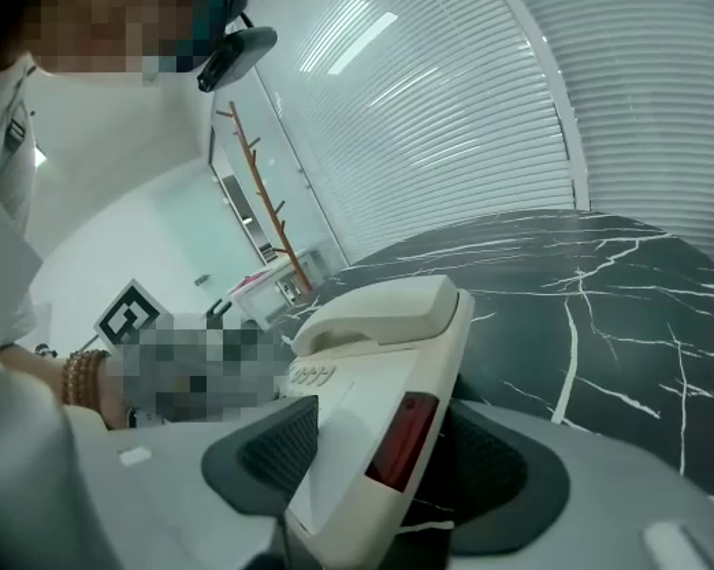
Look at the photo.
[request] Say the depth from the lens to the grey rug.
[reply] no grey rug in this image
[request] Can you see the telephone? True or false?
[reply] true
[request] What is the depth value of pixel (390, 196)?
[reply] 80 cm
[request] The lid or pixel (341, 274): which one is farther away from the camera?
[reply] not in this picture
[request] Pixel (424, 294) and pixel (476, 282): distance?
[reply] 21 cm
